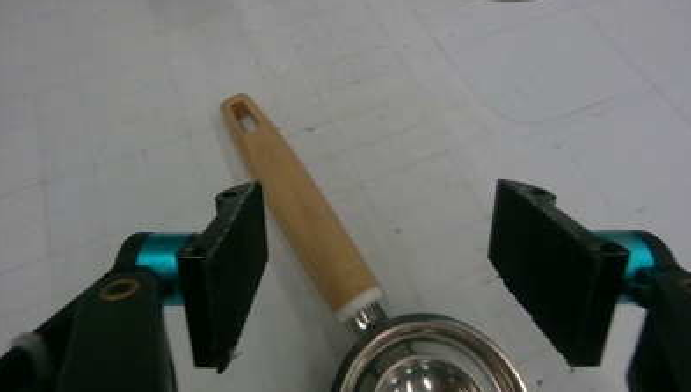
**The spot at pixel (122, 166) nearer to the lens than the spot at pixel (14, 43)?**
Yes.

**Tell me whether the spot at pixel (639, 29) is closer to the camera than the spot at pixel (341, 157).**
No.

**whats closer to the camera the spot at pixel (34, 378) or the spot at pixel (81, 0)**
The spot at pixel (34, 378).

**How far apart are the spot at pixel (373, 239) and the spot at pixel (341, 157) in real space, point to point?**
Around 0.045 metres.

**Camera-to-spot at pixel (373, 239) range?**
Around 0.174 metres.

